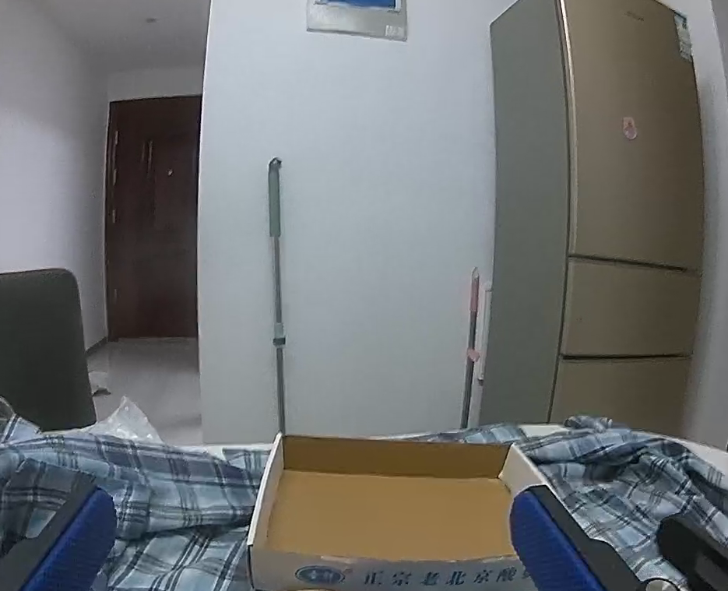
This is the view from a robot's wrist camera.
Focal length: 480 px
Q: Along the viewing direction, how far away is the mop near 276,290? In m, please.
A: 1.424 m.
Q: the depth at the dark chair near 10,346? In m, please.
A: 0.798 m, roughly.
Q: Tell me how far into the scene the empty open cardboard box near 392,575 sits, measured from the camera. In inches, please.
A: Depth: 10.4 in.
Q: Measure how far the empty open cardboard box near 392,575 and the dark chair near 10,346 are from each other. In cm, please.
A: roughly 93.0 cm
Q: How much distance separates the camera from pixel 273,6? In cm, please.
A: It's roughly 133.2 cm from the lens.
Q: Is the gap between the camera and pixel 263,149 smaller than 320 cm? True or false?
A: True.
